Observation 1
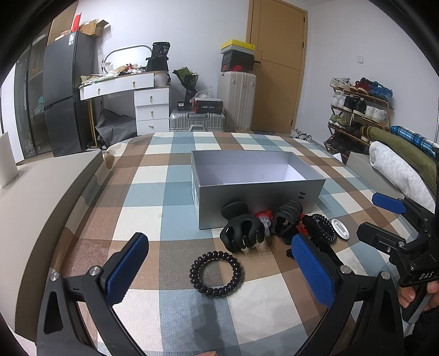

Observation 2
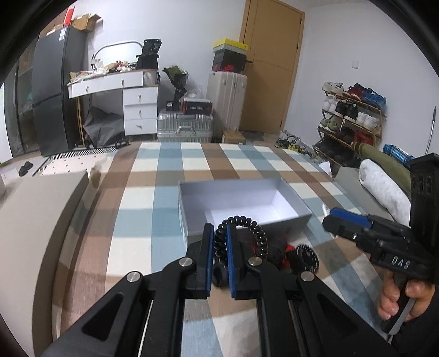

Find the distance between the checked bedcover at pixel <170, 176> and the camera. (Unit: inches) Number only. 14.3
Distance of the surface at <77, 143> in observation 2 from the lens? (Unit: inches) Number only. 51.9
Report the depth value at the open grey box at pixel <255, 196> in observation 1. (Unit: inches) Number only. 7.6
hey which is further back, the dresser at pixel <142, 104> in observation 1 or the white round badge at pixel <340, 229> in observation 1 dresser
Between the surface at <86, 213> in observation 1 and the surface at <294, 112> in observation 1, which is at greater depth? surface at <294, 112> in observation 1
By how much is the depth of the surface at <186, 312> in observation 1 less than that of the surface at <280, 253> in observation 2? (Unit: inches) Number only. 2.7
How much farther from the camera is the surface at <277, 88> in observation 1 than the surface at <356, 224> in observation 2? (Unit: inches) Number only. 69.5
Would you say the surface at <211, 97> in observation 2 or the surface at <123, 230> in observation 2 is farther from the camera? surface at <211, 97> in observation 2
